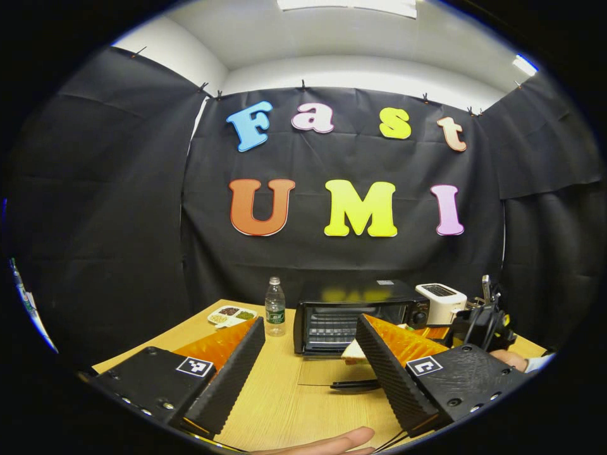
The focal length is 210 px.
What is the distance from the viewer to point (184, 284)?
0.823 m

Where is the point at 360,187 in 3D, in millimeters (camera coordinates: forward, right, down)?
(882, 260, -210)

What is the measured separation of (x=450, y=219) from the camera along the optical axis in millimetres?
786

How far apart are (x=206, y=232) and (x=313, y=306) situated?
0.684 meters

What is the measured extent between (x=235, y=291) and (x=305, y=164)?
744 millimetres

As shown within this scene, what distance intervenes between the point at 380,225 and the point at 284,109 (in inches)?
33.76

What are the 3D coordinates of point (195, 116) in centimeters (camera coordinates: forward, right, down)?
(83.1, -59.6, -68.8)

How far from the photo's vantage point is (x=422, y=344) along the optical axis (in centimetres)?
8.2

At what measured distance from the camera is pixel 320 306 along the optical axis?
398 mm

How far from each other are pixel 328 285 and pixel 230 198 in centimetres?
64.0

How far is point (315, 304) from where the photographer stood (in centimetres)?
40.0

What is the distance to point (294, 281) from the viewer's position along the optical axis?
84.5cm

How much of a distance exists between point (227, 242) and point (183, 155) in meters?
0.546

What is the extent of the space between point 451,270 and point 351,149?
82.4 centimetres

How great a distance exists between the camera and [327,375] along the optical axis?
0.334 meters

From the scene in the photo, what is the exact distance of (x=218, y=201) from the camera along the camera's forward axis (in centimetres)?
88.7

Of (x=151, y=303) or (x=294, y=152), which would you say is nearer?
(x=151, y=303)

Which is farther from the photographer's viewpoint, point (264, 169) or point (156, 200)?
point (264, 169)

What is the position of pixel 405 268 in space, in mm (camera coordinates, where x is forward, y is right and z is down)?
(812, 459, 211)

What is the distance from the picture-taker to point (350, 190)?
2.895 feet
